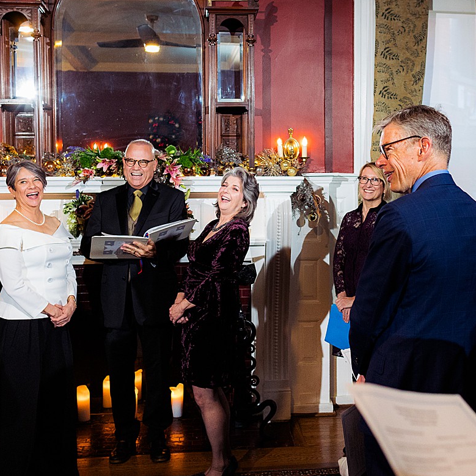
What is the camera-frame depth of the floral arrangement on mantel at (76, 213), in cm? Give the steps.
Edges: (87, 193), (72, 235)
Actual size across the line of sight ≈ 29.1 cm
Apparent size = √((87 − 72)² + (235 − 193)²) = 45 px
Focal length ≈ 610 px
Depth = focal length × actual size ÷ apparent size = 610 × 29.1 ÷ 45 = 394.5 cm
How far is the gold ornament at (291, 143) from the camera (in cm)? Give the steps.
Edges: (291, 128), (289, 159)
Actual size across the line of sight ≈ 23.7 cm
Apparent size = √((291 − 289)² + (159 − 128)²) = 31 px
Depth = focal length × actual size ÷ apparent size = 610 × 23.7 ÷ 31 = 466.4 cm
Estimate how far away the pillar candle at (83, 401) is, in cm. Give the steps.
Edges: (83, 384), (83, 421)
Actual size across the line of sight ≈ 26.0 cm
Apparent size = 421 − 384 = 37 px
Depth = focal length × actual size ÷ apparent size = 610 × 26.0 ÷ 37 = 428.6 cm
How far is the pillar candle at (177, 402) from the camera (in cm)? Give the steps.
Edges: (178, 383), (178, 418)
Actual size across the line of sight ≈ 24.6 cm
Apparent size = 418 − 383 = 35 px
Depth = focal length × actual size ÷ apparent size = 610 × 24.6 ÷ 35 = 428.7 cm
